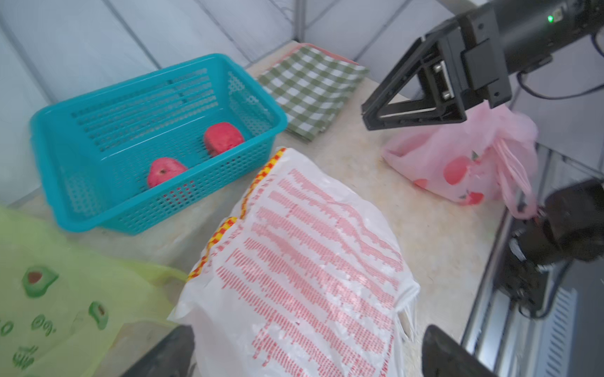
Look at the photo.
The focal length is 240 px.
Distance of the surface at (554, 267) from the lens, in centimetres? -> 40.9 centimetres
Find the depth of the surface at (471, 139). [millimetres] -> 378 millimetres
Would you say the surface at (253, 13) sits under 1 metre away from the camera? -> Yes
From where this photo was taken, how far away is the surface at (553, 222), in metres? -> 0.343 metres
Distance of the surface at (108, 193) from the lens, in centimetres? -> 40.4 centimetres
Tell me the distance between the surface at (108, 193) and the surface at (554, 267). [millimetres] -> 784 millimetres
